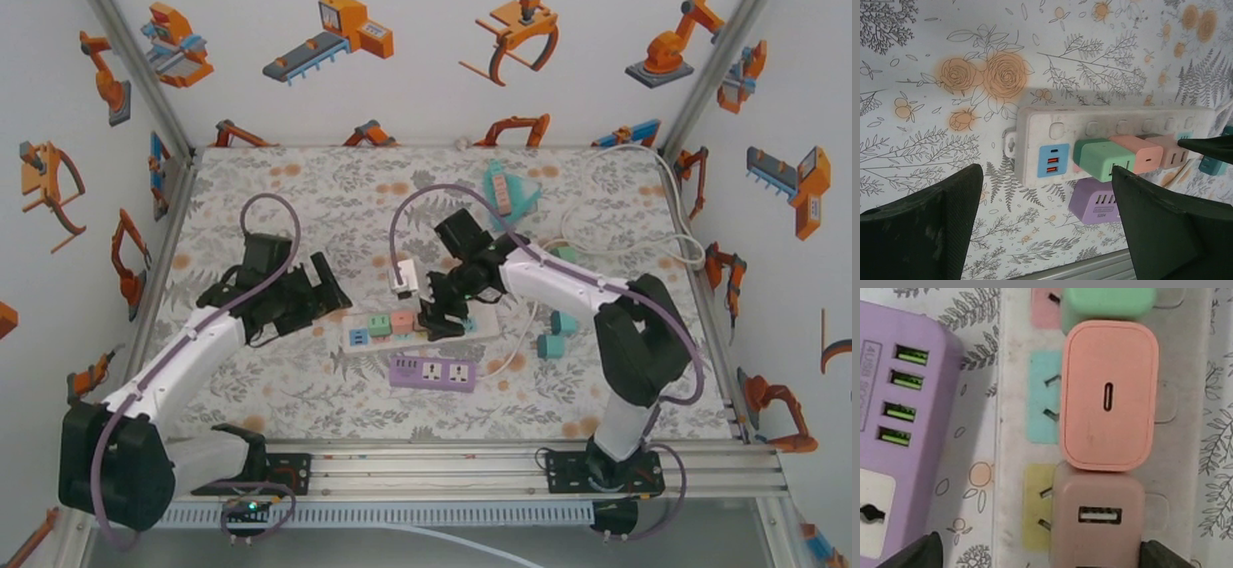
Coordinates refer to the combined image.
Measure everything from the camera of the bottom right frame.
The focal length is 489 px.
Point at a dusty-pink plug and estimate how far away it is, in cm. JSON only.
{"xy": [1097, 546], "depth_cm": 14.3}
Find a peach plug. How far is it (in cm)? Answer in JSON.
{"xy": [1109, 397], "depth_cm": 14.1}
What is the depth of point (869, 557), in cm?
19.1
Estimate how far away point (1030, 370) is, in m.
0.18
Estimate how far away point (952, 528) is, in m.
0.22
